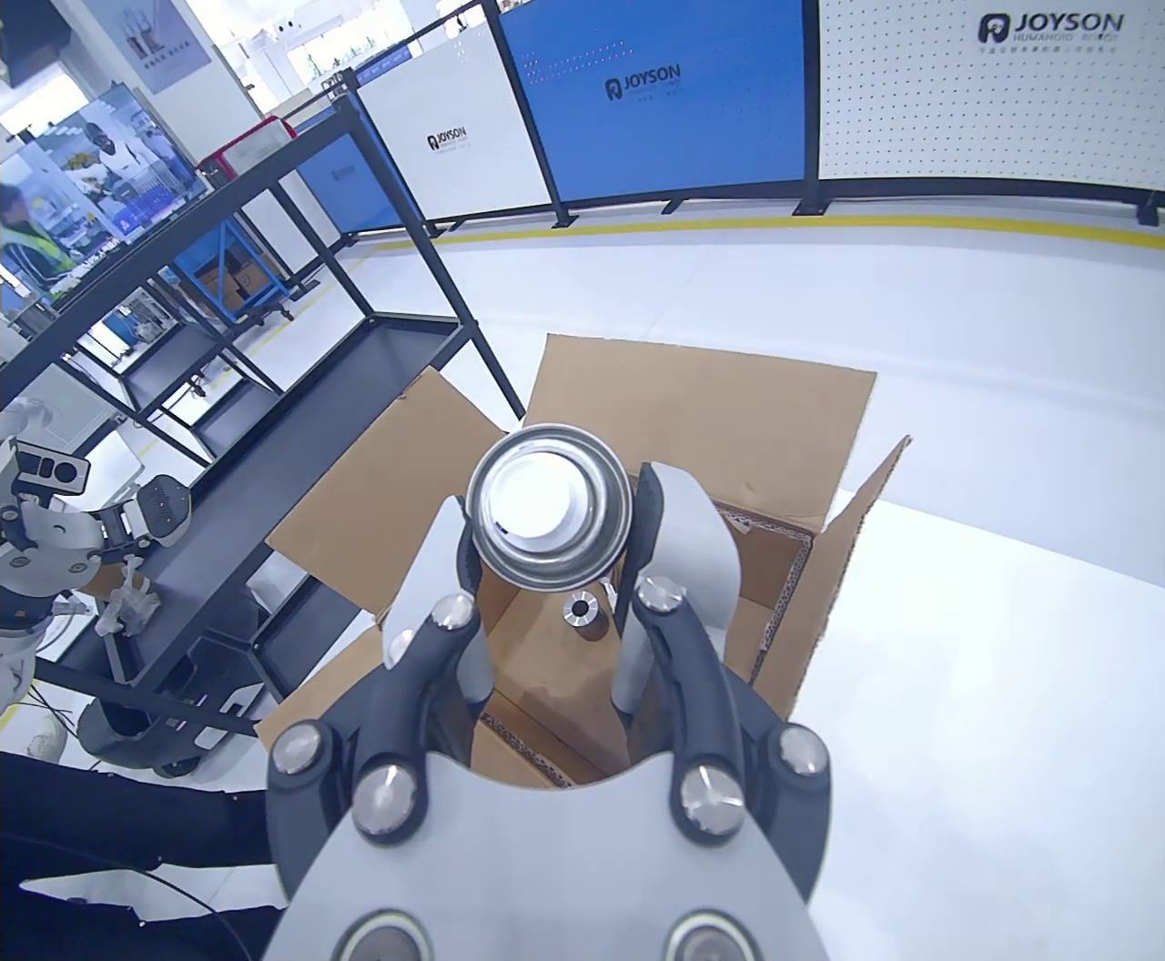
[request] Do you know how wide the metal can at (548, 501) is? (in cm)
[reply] 4.0
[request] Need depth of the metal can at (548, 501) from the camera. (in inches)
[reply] 4.0
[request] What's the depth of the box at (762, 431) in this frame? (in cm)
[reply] 32.6
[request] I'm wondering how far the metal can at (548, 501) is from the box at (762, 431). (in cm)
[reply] 27.3
